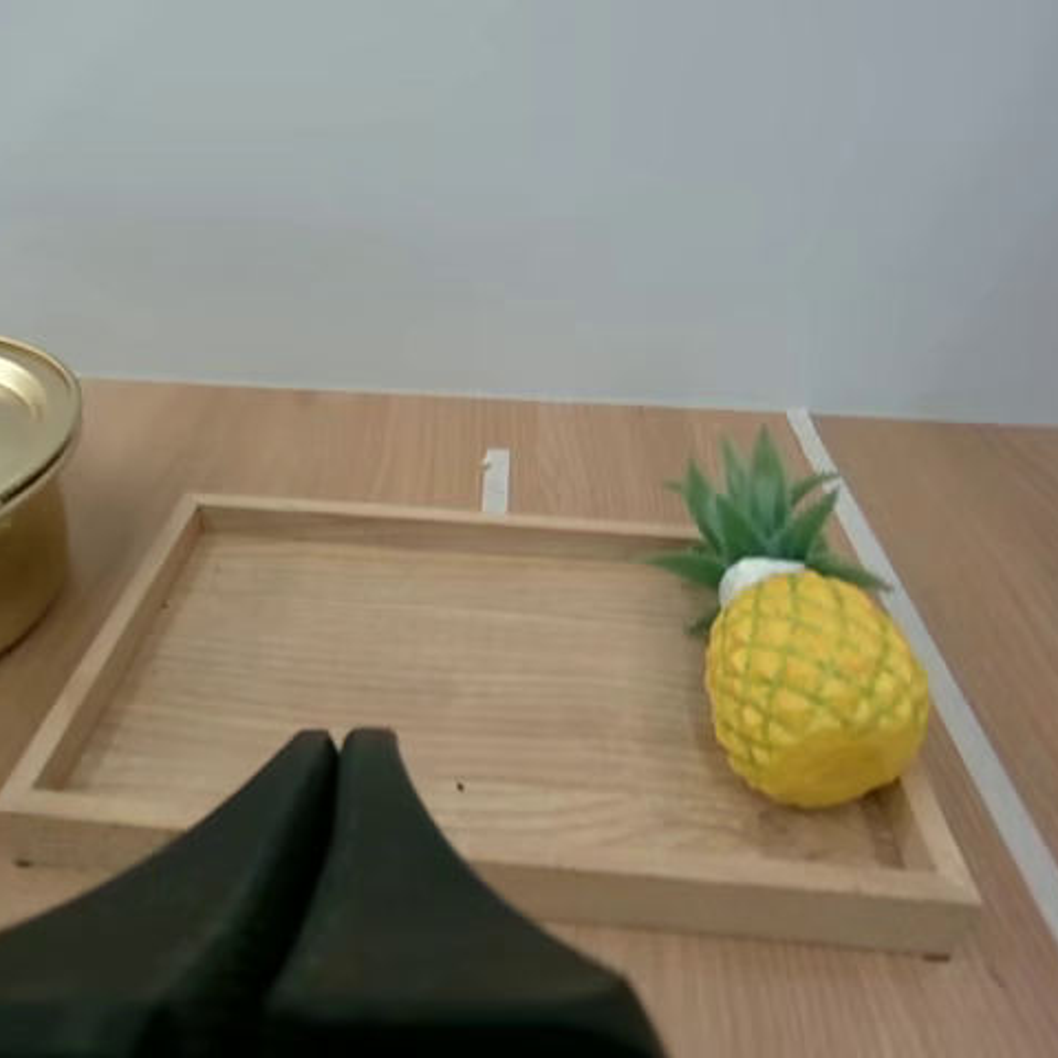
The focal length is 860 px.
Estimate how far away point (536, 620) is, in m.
0.320
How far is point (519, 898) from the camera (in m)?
0.229
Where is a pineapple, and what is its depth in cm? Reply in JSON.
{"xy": [818, 688], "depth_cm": 22.2}
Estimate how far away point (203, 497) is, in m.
0.358
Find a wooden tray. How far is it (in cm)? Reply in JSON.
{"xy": [530, 662], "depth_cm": 30.3}
